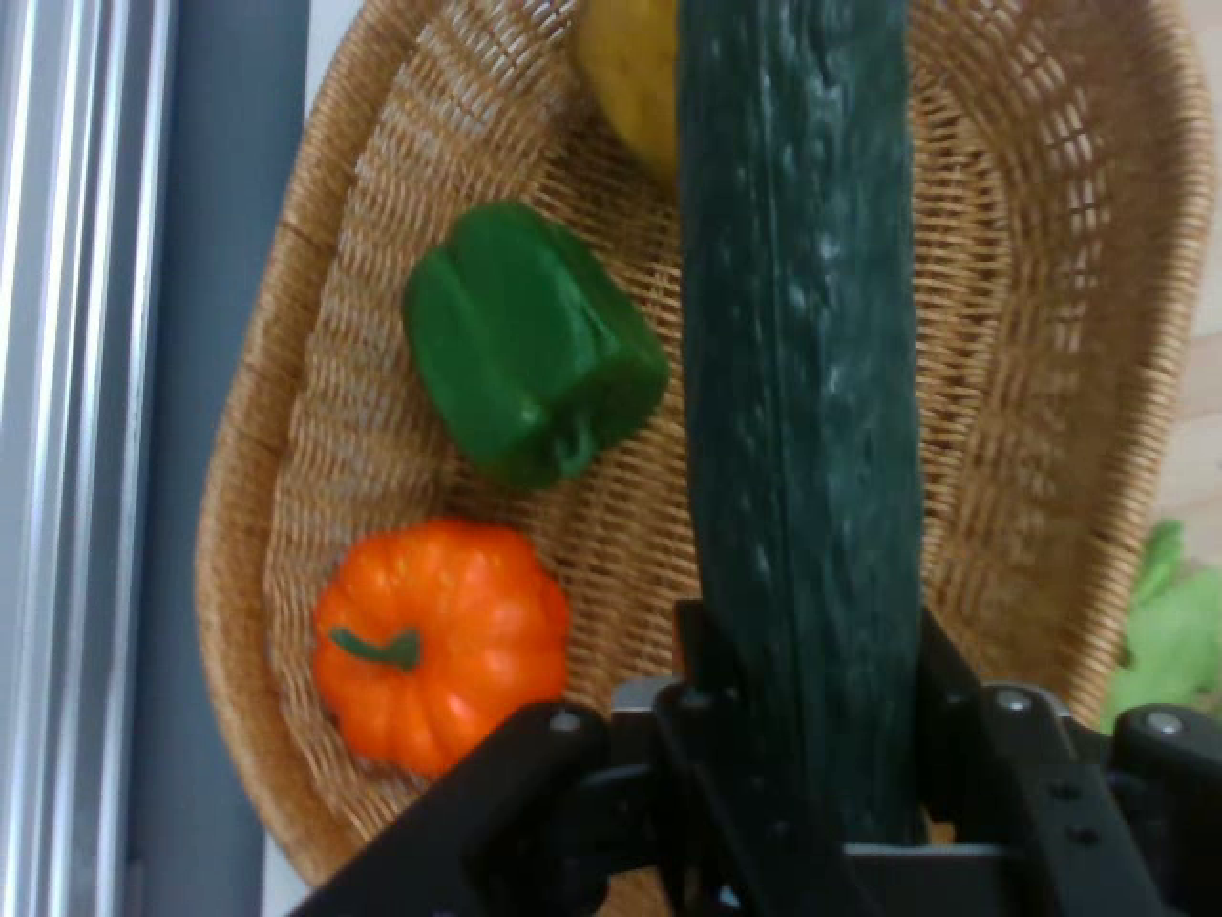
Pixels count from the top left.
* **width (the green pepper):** 7 centimeters.
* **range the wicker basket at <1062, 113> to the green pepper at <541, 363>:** 17 centimeters.
